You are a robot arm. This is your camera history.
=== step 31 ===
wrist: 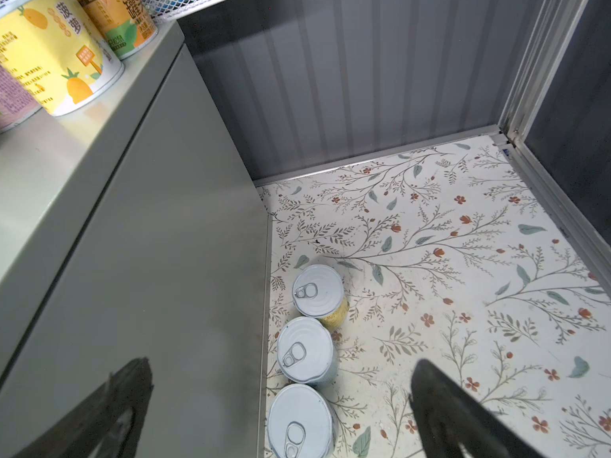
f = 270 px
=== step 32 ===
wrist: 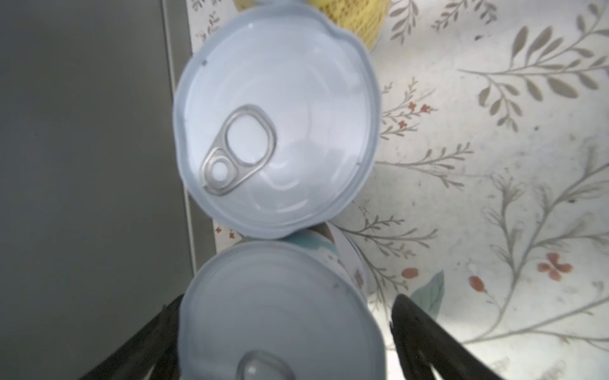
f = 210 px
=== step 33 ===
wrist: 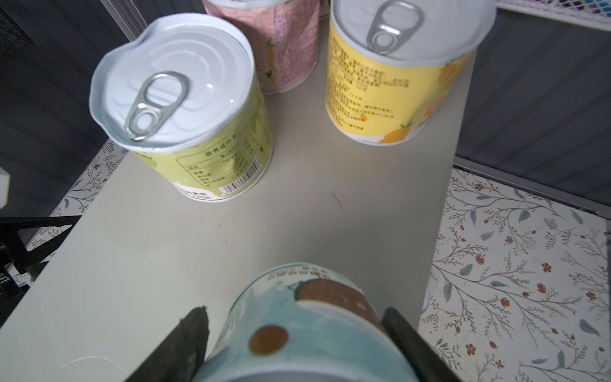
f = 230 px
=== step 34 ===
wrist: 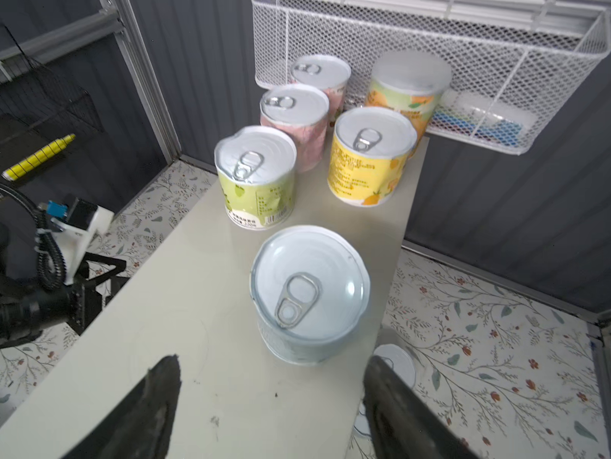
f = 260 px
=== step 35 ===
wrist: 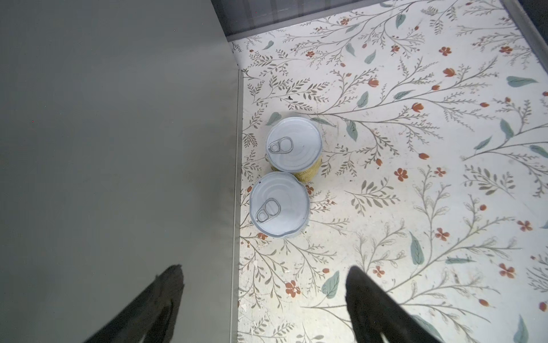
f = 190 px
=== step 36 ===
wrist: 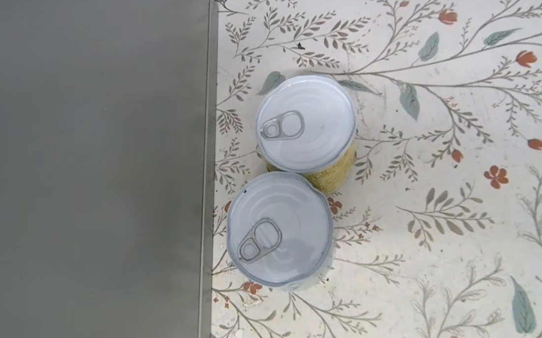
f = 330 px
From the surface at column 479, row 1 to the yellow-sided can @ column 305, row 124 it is 21.7 centimeters.
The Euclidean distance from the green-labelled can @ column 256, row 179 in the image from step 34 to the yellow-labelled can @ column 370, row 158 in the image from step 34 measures 10.3 centimeters.
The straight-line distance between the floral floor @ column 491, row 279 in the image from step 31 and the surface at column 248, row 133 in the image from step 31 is 49.0 centimeters.
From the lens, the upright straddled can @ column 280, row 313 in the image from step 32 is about 7.2 centimeters away.
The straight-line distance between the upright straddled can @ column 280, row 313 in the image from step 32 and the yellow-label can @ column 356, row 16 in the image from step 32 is 10.9 centimeters.
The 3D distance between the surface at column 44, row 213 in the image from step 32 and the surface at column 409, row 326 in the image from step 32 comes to 13.5 centimeters.
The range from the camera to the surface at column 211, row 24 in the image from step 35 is 26.4 centimeters.
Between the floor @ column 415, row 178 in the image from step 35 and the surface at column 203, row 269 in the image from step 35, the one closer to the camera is the surface at column 203, row 269 in the image from step 35.
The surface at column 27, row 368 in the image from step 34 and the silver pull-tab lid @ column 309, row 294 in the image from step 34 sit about 66.7 centimeters from each other.
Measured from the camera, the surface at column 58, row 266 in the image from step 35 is 8.4 centimeters away.
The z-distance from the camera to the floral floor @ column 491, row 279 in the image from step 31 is 40.6 centimeters.
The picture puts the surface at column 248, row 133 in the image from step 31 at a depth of 56.2 centimeters.
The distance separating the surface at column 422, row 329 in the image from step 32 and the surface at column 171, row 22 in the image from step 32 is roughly 20.5 centimeters.
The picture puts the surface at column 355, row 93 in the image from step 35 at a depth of 32.2 centimeters.
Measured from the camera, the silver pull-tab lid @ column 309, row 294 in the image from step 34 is 16.0 centimeters away.
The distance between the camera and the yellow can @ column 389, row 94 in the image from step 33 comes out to 11.9 centimeters.
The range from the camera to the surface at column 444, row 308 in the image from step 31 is 39.7 centimeters.
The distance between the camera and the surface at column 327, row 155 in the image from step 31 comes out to 62.6 centimeters.
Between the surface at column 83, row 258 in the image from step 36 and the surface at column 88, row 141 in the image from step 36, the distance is 5.2 centimeters.
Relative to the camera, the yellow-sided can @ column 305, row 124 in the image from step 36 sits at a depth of 24.7 centimeters.
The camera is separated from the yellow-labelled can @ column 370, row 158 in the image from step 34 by 23.5 centimeters.
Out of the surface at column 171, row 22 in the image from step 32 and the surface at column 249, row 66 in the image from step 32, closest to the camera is the surface at column 249, row 66 in the image from step 32.
